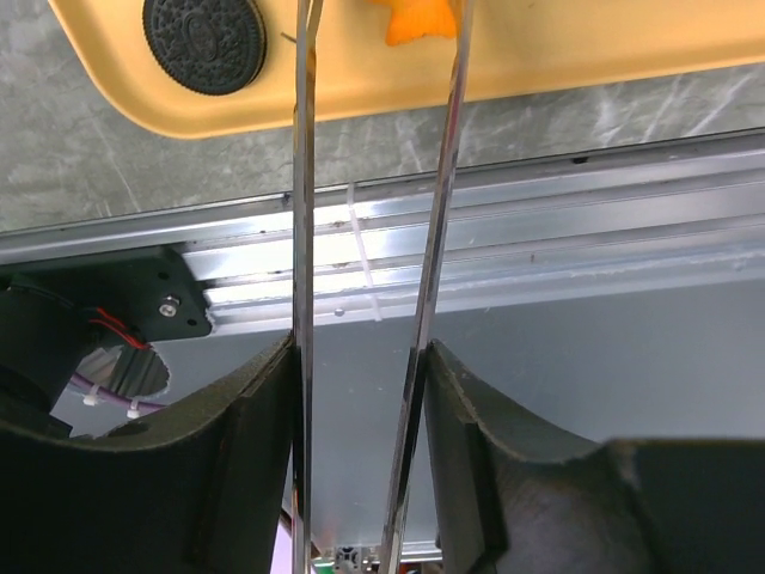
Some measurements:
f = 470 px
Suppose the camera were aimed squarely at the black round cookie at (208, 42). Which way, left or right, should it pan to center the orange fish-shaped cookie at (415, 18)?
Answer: right
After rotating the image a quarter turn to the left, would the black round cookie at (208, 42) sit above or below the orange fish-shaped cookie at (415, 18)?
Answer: below
